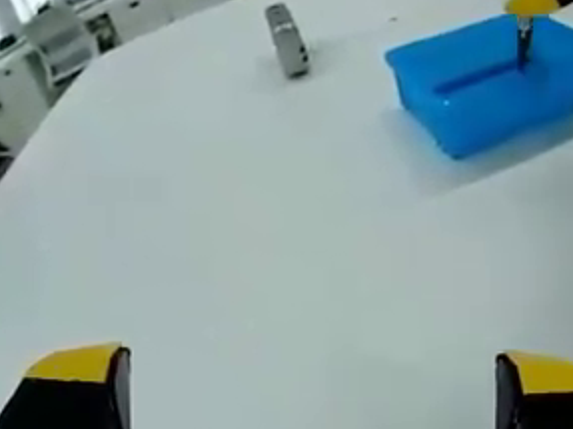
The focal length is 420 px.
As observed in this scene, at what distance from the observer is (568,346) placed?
17.2cm

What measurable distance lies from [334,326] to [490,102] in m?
0.186

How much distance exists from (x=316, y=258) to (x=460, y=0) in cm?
49.0

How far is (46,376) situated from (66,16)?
9.849 feet

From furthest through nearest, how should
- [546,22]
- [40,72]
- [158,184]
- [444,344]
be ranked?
[40,72]
[158,184]
[546,22]
[444,344]

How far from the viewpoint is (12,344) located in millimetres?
304

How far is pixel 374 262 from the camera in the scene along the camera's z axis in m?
0.258

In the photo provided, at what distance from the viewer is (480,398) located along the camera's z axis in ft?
0.573

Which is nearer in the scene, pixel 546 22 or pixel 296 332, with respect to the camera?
pixel 296 332

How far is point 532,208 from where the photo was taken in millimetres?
240

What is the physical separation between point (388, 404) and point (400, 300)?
0.064 metres

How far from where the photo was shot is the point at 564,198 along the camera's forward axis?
234mm

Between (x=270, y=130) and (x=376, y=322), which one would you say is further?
(x=270, y=130)

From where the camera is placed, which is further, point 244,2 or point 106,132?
point 244,2

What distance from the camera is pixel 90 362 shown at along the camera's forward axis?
0.320 ft

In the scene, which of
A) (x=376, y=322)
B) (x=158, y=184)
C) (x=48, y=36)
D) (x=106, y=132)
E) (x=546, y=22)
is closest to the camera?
(x=376, y=322)

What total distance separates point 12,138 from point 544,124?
356.1 cm

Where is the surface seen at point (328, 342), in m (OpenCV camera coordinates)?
(0.022, 0.072, 0.229)

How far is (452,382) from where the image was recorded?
0.613 ft

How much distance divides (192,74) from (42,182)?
28.7 centimetres

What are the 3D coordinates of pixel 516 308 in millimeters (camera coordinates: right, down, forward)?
(121, 55, 200)

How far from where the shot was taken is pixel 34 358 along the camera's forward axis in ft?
0.937

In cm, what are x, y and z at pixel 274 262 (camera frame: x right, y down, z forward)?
(-0.8, 3.3, 28.7)
